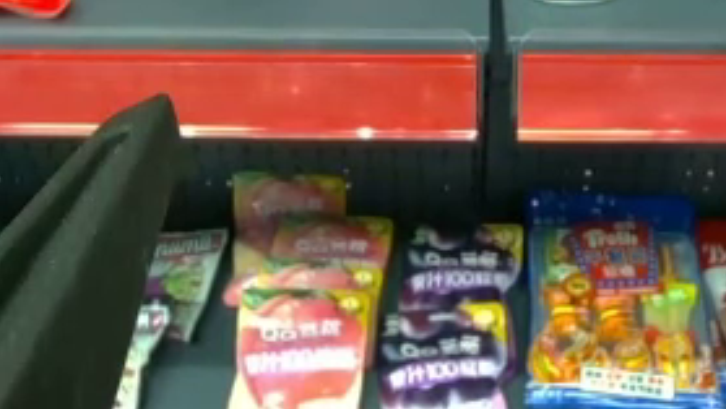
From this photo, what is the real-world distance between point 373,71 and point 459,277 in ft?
1.406

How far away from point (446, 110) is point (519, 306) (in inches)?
16.29

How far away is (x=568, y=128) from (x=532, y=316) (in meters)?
0.375

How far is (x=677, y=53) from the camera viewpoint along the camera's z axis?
372mm

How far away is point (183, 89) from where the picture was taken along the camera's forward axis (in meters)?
0.403

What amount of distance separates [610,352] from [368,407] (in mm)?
205

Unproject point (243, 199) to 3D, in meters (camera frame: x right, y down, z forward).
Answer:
(-0.115, -0.006, 0.859)

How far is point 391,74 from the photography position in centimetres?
39.0

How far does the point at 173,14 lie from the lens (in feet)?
1.368

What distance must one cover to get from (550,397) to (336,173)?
12.04 inches

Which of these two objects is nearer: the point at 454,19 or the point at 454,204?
the point at 454,19

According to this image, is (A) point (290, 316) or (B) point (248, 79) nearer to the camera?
(B) point (248, 79)

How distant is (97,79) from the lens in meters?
0.410

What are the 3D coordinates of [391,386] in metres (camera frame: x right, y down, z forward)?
(0.026, 0.151, 0.721)

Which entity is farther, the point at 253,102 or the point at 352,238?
the point at 352,238

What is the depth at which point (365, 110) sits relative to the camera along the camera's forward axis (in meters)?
0.396

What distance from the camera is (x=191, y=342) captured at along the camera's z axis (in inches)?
30.85

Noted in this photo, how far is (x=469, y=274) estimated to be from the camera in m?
0.791

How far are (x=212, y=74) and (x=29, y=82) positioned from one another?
8.8 cm

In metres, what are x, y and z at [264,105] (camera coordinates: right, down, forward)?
(-0.044, -0.046, 0.401)

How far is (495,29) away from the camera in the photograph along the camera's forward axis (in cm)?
41.7
